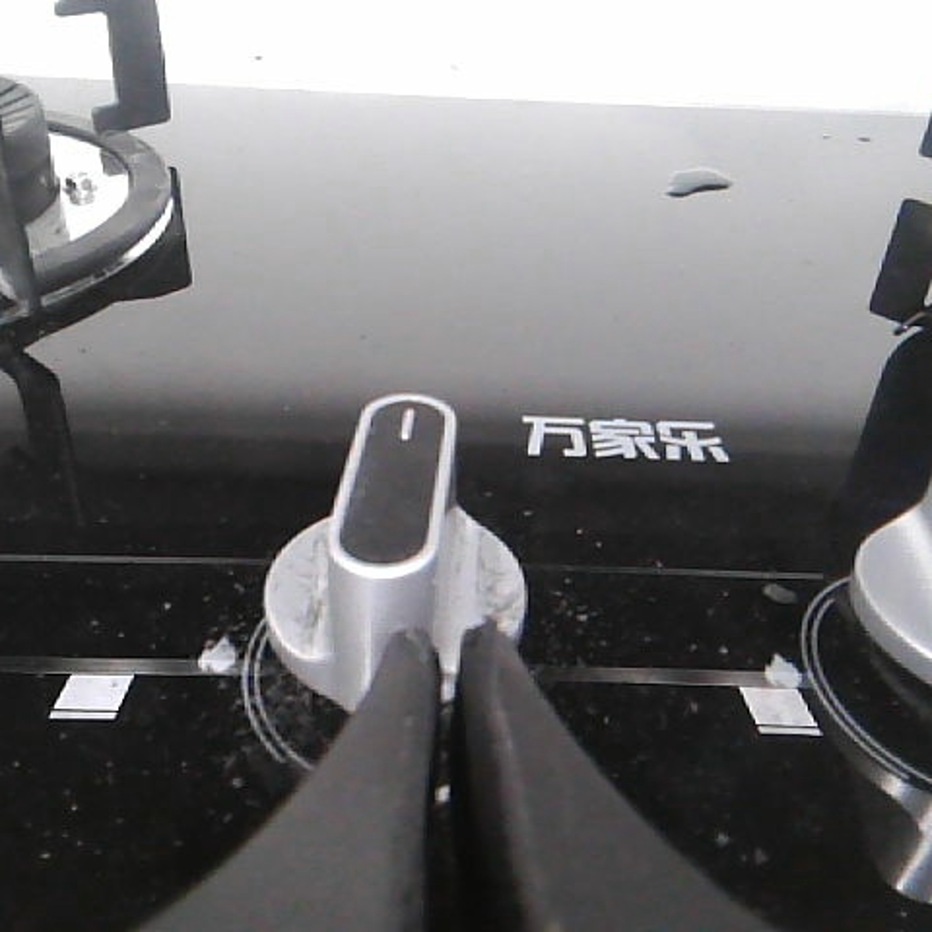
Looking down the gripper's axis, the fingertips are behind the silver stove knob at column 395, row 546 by 2 cm.
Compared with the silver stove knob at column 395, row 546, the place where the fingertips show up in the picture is lower.
